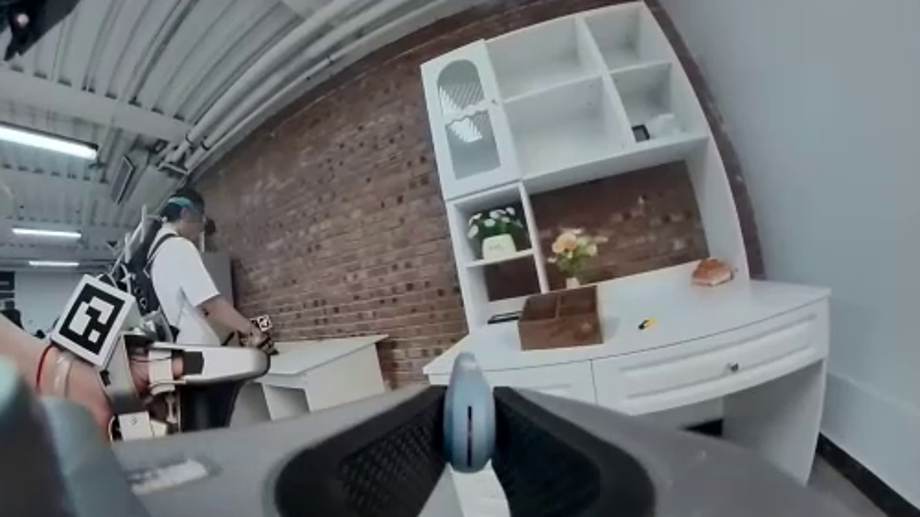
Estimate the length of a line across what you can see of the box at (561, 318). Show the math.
True span: about 18.8 cm
Endpoints: (517, 324), (598, 314)
Apparent span = sqrt((598 - 517)^2 + (324 - 314)^2) = 82 px
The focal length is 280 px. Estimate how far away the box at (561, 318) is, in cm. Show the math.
Depth = focal length * true span / apparent span = 280 * 18.8 / 82 = 64.2 cm
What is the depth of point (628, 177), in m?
1.127
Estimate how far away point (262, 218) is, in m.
1.854
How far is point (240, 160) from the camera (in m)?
2.029
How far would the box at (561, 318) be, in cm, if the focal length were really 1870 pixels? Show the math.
Depth = focal length * true span / apparent span = 1870 * 18.8 / 82 = 428.7 cm
